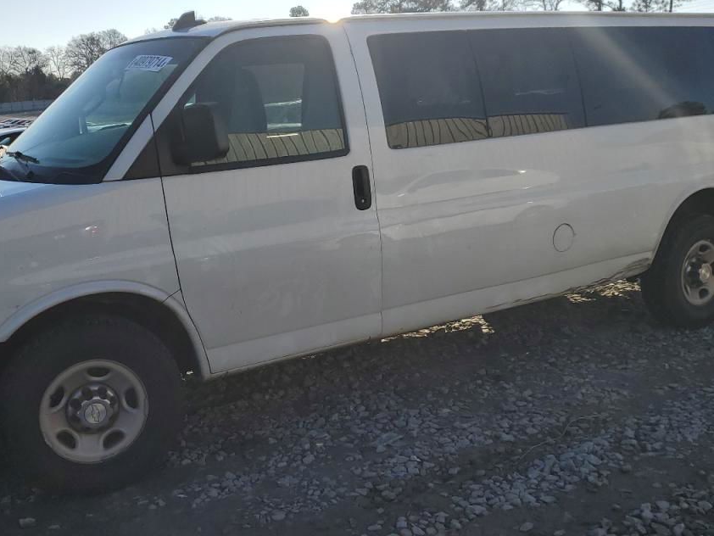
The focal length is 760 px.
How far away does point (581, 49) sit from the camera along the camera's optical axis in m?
5.30

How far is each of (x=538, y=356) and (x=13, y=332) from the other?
3.60m

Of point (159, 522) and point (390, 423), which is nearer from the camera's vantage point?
point (159, 522)

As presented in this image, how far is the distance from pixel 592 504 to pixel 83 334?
2.54 m

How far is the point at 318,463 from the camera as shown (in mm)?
4141

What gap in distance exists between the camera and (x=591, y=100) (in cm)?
527

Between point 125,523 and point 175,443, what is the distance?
2.67 feet

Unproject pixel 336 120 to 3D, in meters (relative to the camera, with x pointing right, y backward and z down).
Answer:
(-0.12, -4.23, -0.82)

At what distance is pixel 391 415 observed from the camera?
469 centimetres

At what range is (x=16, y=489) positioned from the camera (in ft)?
12.8

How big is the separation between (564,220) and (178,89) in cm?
268

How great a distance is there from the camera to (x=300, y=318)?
167 inches

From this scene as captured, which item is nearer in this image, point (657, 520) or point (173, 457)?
point (657, 520)

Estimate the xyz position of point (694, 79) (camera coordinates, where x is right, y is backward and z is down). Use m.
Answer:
(2.52, -5.79, -1.41)

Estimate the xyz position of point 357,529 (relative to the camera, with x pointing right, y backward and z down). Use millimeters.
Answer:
(0, -3516, 1194)

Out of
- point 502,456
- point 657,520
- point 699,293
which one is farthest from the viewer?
point 699,293

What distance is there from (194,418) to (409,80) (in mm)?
2436

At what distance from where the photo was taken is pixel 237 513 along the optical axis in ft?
12.0

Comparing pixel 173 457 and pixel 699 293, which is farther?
pixel 699 293

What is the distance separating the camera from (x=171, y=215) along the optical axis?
379 cm

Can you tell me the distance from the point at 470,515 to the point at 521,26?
3172mm

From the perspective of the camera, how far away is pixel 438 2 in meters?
61.6

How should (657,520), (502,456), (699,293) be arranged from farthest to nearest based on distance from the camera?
(699,293) → (502,456) → (657,520)
